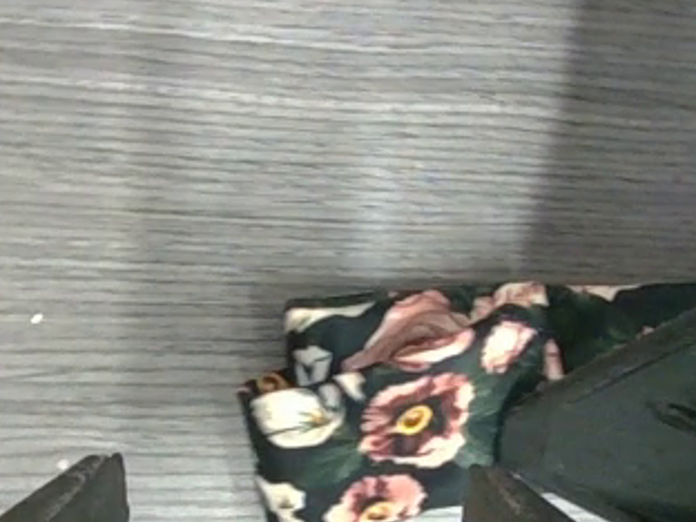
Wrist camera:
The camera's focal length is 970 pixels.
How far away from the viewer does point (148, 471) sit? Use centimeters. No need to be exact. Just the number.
19
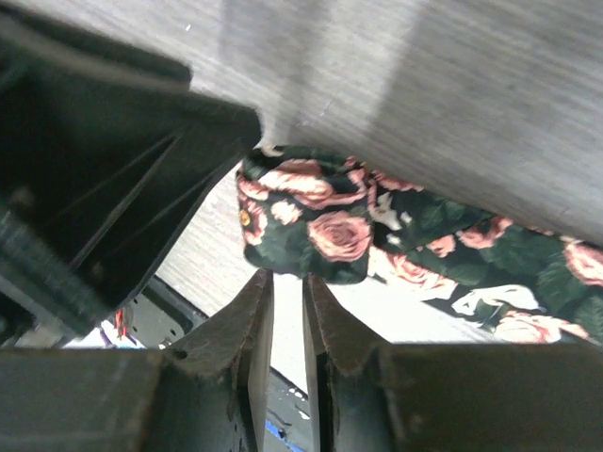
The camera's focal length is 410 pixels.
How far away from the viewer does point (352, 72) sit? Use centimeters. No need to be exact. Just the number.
15
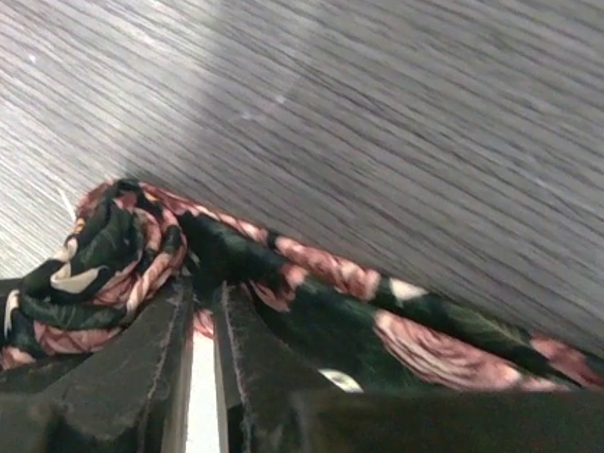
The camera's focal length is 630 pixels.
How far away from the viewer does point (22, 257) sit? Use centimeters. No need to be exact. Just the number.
21
